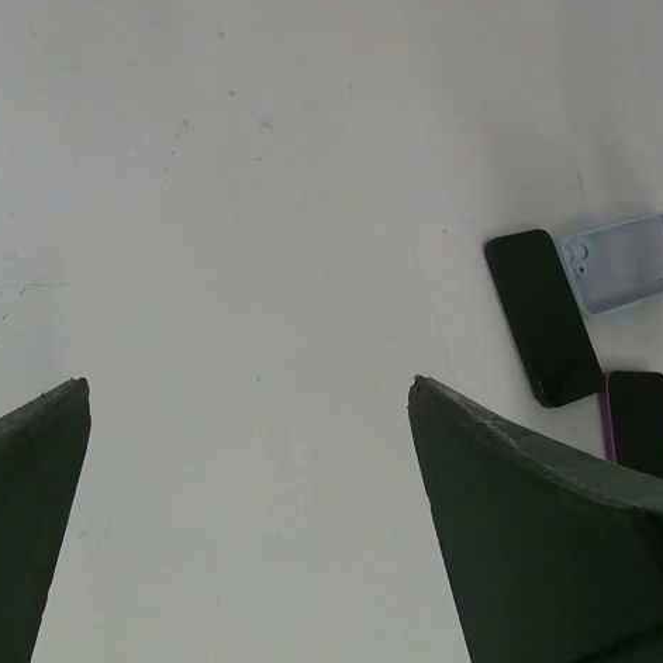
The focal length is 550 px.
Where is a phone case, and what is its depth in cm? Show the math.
Position in the image: (624, 262)
Endpoints: (612, 223), (639, 299)
Apparent size = sqrt((639 - 612)^2 + (299 - 223)^2) = 81 px
Physical size: about 7.4 cm
Depth = focal length * physical size / apparent size = 550 * 7.4 / 81 = 50.2 cm
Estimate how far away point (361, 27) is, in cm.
46.8
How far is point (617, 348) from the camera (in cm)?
47.6
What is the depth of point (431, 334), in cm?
42.2
